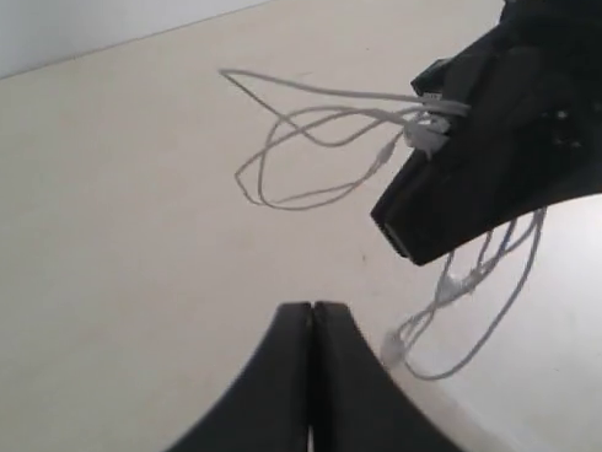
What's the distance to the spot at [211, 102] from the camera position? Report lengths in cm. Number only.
55.6
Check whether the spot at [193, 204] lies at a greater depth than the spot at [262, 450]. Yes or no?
Yes.
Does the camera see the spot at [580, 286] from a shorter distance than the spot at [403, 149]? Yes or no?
Yes.
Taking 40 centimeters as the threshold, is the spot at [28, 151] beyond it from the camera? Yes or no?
Yes.
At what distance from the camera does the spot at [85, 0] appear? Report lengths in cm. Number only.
54.2
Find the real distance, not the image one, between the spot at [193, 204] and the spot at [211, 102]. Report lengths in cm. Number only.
13.9
